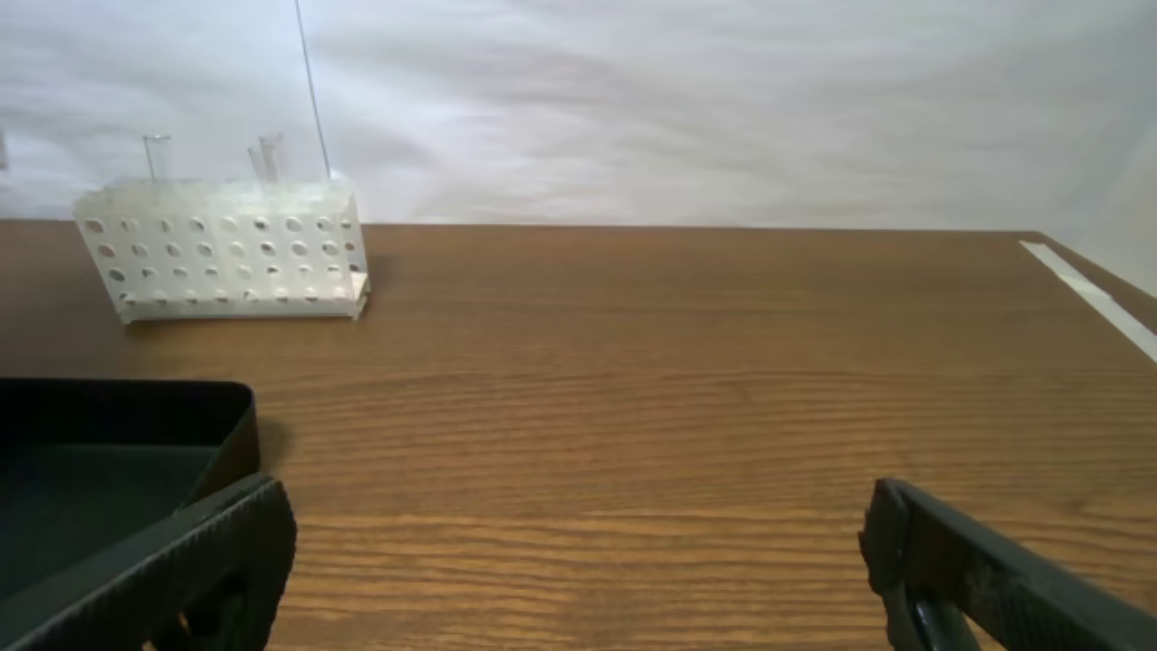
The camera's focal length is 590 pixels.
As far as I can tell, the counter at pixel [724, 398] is thirty-nine centimetres from the camera.
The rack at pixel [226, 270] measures ten centimetres across.
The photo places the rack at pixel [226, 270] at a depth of forty-two centimetres.
